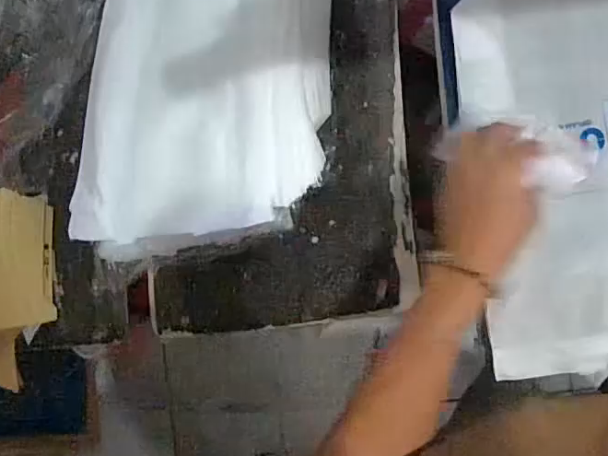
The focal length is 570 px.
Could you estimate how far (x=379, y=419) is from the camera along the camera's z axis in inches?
16.03

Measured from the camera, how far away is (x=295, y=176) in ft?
2.002

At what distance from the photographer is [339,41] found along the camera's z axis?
74.6 centimetres

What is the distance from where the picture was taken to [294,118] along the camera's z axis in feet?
2.007

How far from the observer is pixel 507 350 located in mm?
477

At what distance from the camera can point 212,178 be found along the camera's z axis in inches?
25.09

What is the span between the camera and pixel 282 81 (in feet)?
2.027
